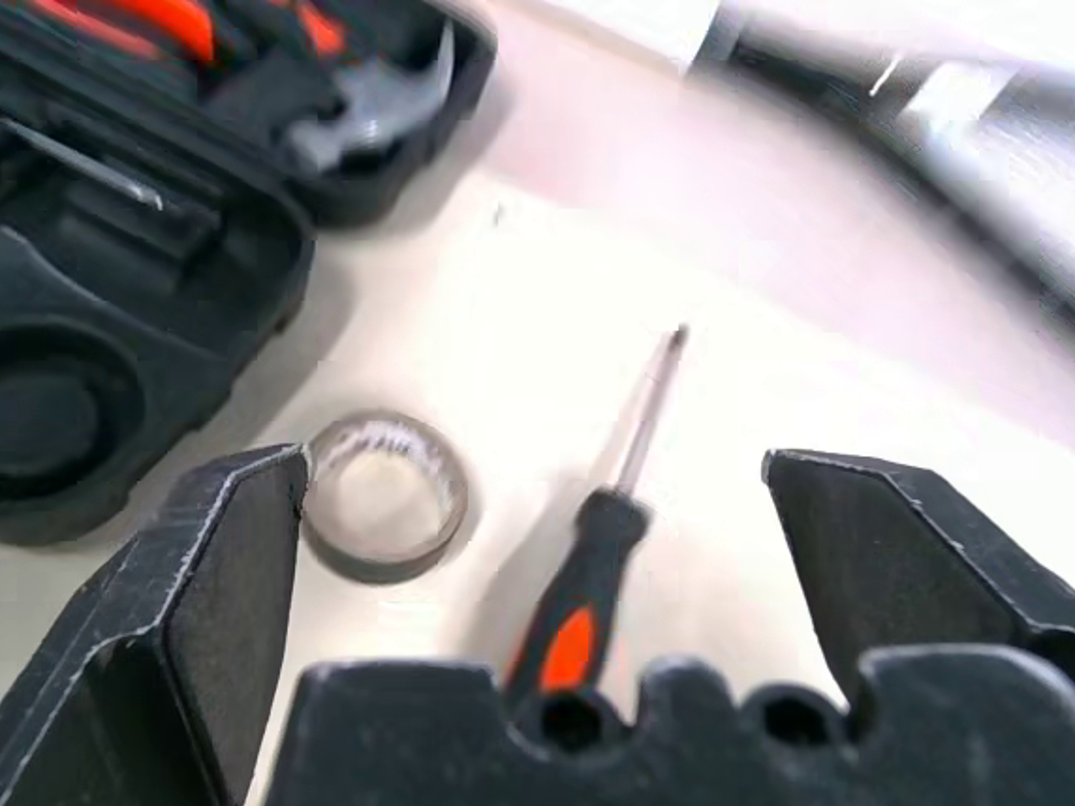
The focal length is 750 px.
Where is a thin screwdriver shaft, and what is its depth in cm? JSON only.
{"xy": [49, 141], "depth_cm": 23.6}
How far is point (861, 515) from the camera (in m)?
0.082
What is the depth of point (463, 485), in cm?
22.1
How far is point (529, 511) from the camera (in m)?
0.223
